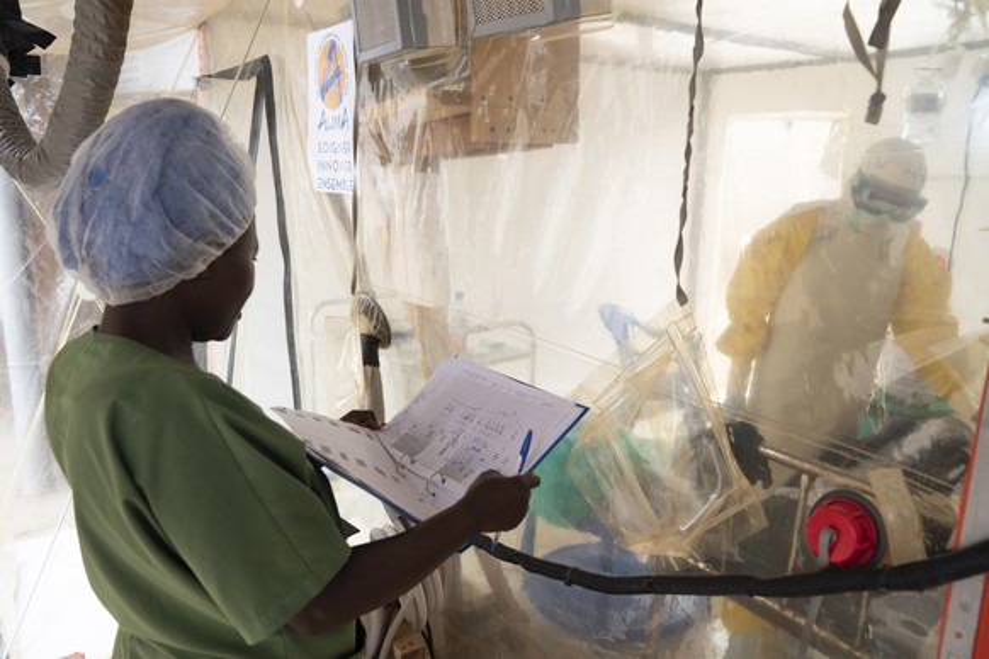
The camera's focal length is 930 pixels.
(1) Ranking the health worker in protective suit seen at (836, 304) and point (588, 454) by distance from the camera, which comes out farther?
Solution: point (588, 454)
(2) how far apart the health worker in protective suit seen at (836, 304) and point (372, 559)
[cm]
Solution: 124 centimeters
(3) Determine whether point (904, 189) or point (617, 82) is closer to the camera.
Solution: point (904, 189)
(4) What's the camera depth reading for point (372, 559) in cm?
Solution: 190 centimeters
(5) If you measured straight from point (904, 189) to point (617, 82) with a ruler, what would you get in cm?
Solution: 95 centimeters
